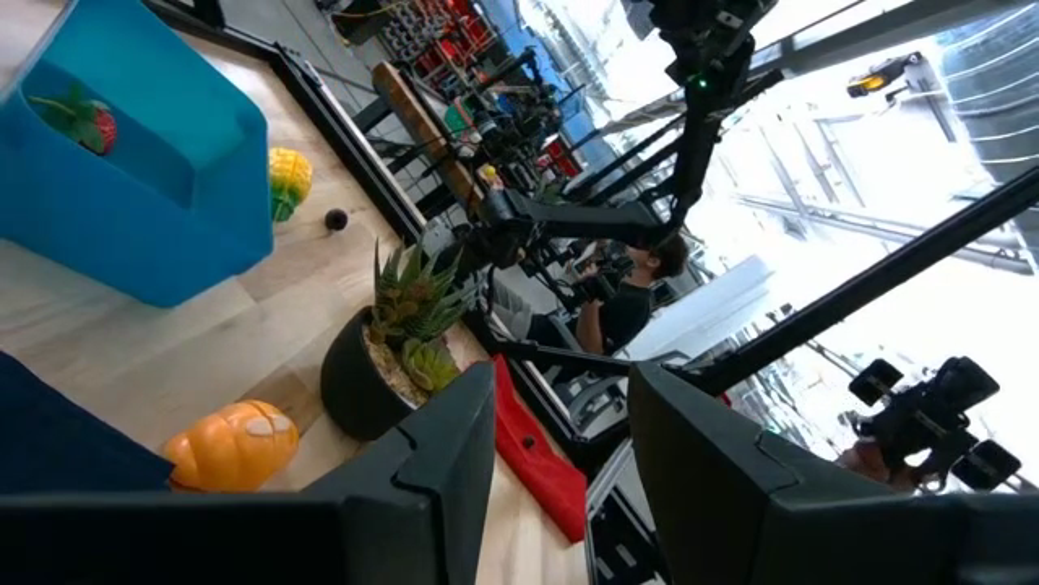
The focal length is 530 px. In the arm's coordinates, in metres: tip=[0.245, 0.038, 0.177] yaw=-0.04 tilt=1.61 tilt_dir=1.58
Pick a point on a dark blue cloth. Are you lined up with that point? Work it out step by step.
Dark blue cloth: at (67, 454)
Going straight down, the gripper lands: below the picture
Error right in the picture: about -0.056 m
Error up in the picture: about 0.078 m
Picture right, in the arm's axes = (cos(yaw), sin(yaw)) = (cos(-0.04), sin(-0.04)) = (0.999, -0.040)
Picture up, in the arm's axes = (-sin(yaw), cos(yaw)) = (0.040, 0.999)
Move = error right * picture right + error up * picture up = -0.056 * (0.999, -0.040) + 0.078 * (0.040, 0.999) = (-0.053, 0.080) m
New position = tip + move = (0.245, 0.038) + (-0.053, 0.080) = (0.192, 0.118) m
Length of the move = sqrt((-0.053)^2 + 0.080^2) = 0.096 m
Lined up (within 0.02 m)? 0.096 >= 0.02, so no
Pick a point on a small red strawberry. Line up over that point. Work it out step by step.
Small red strawberry: at (77, 116)
Going straight down, the gripper lands: below the picture
Error right in the picture: about -0.201 m
Error up in the picture: about 0.200 m
Picture right, in the arm's axes = (cos(yaw), sin(yaw)) = (cos(-0.04), sin(-0.04)) = (0.999, -0.040)
Picture up, in the arm's axes = (-sin(yaw), cos(yaw)) = (0.040, 0.999)
Move = error right * picture right + error up * picture up = -0.201 * (0.999, -0.040) + 0.200 * (0.040, 0.999) = (-0.193, 0.208) m
New position = tip + move = (0.245, 0.038) + (-0.193, 0.208) = (0.052, 0.246) m
Length of the move = sqrt((-0.193)^2 + 0.208^2) = 0.284 m
Lined up before moving (within 0.02 m)? 0.284 >= 0.02, so no
